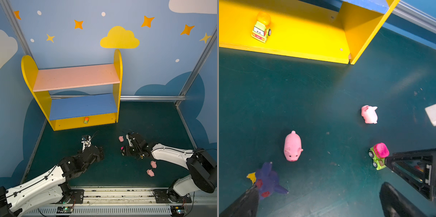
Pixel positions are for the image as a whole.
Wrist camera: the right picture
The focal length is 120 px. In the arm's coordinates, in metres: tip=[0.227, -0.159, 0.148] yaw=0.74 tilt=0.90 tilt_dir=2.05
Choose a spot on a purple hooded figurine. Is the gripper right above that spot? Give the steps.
Purple hooded figurine: pixel (268, 180)
Spot straight below the gripper: (292, 181)
Error right in the picture ≈ -0.039 m
Error up in the picture ≈ 0.005 m
Picture right, in the arm's axes = (cos(yaw), sin(yaw)) = (cos(0.74), sin(0.74)) = (0.738, 0.674)
Picture up, in the arm's axes = (-sin(yaw), cos(yaw)) = (-0.674, 0.738)
Move = error right × picture right + error up × picture up = -0.039 × (0.738, 0.674) + 0.005 × (-0.674, 0.738) = (-0.032, -0.023) m
New position = tip + move = (0.227, -0.159) + (-0.032, -0.023) = (0.195, -0.182) m
Length of the move = √((-0.032)² + (-0.023)²) = 0.039 m
Lined up (within 0.02 m)? 0.039 ≥ 0.02, so no
